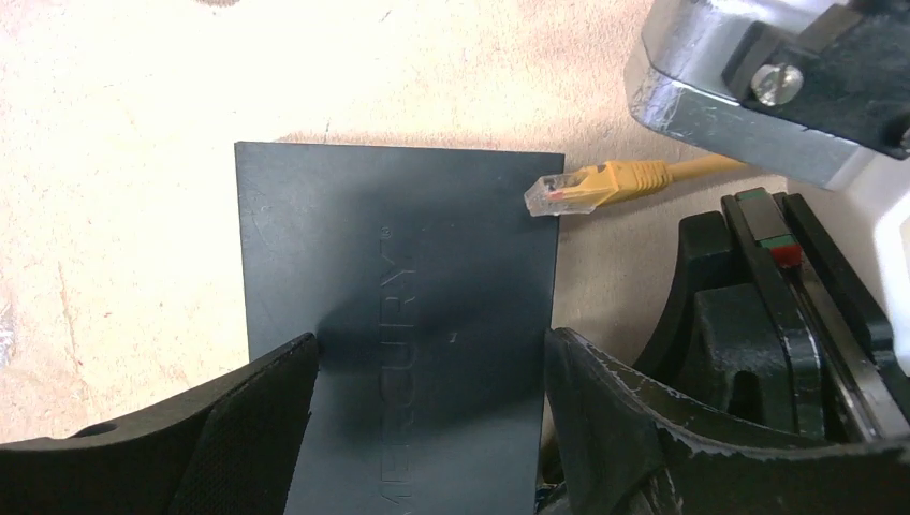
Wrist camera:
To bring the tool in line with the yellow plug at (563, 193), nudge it right.
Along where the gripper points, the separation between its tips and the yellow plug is 0.6 in.
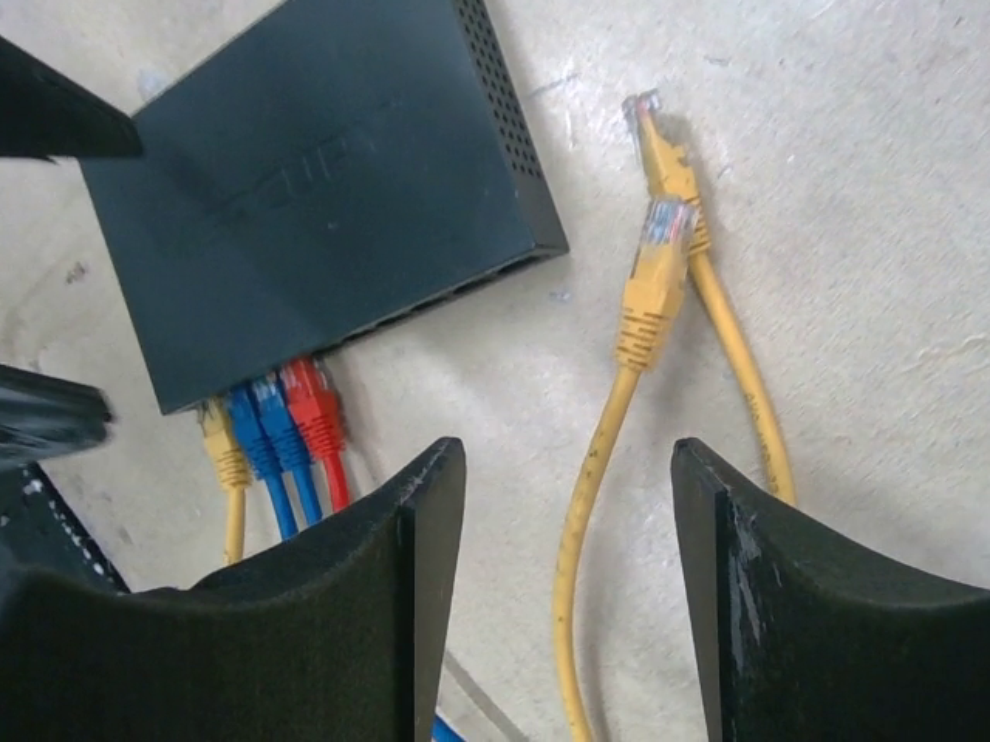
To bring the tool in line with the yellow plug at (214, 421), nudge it left.
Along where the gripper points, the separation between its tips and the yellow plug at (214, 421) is 2.8 in.
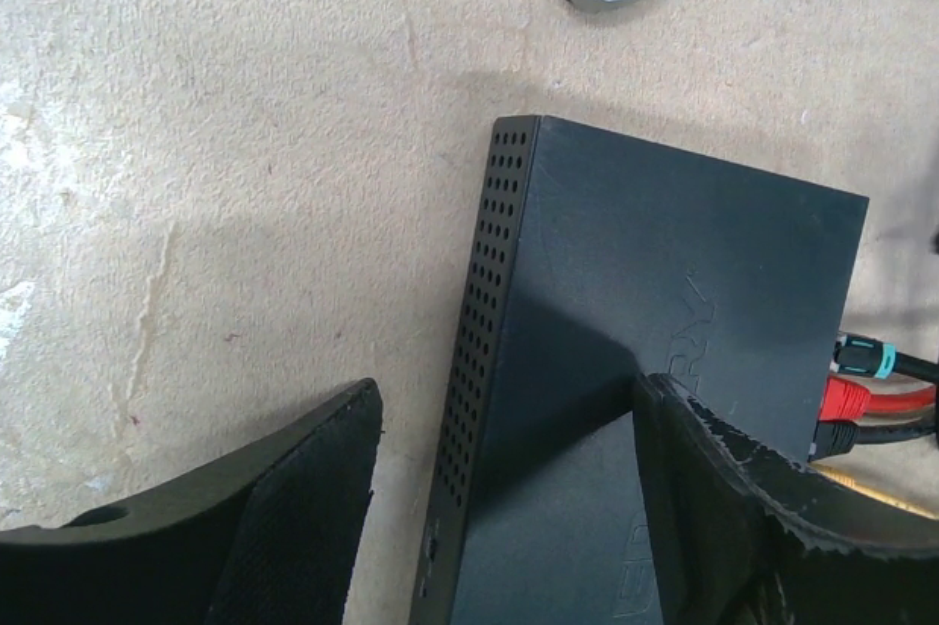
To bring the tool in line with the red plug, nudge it right.
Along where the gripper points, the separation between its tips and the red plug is 1.0 in.
